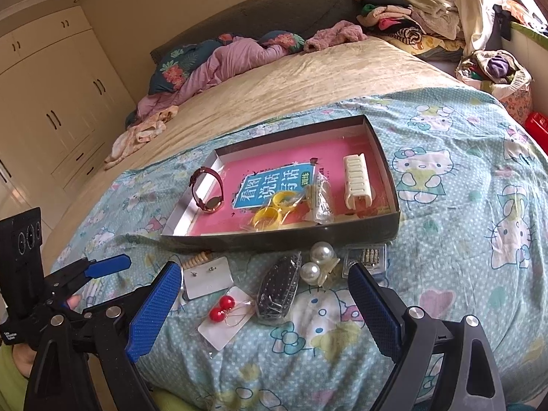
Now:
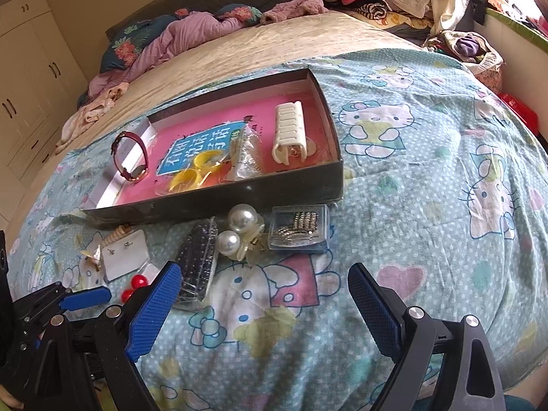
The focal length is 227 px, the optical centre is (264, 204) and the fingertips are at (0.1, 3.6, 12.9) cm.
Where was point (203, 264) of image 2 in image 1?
[289, 289]
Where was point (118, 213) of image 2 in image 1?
[199, 240]
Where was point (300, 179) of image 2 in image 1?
[368, 224]
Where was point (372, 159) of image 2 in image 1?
[419, 204]
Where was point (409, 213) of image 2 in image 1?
[446, 250]
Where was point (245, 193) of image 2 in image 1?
[322, 232]
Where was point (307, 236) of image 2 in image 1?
[371, 268]
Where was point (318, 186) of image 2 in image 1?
[380, 230]
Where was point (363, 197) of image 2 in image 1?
[412, 236]
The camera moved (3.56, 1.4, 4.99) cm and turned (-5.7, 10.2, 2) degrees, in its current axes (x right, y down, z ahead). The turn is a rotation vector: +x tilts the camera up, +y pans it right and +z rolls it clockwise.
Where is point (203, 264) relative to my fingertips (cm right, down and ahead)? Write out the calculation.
In image 1: (289, 289)
Lens distortion: too large to triangulate
Depth by eye ≈ 16.3 cm
Right of the camera ≈ -4.7 cm
Down from the camera ≈ 4.6 cm
Offset = (right, down, depth) − fingertips = (-4.7, 4.6, 16.3) − (0.1, 3.6, 12.9) = (-4.8, 1.0, 3.4) cm
Is that point where the fingertips would close? no
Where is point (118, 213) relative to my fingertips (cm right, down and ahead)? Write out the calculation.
In image 1: (199, 240)
Lens distortion: too large to triangulate
Depth by eye ≈ 20.4 cm
Right of the camera ≈ -15.6 cm
Down from the camera ≈ 0.9 cm
Offset = (right, down, depth) − fingertips = (-15.6, 0.9, 20.4) − (0.1, 3.6, 12.9) = (-15.7, -2.7, 7.5) cm
Is that point where the fingertips would close? no
